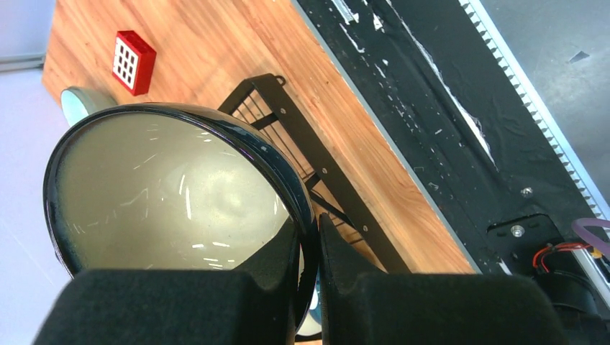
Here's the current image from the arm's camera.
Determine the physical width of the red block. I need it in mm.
74 mm

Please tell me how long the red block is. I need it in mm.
103 mm

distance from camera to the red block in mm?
537 mm

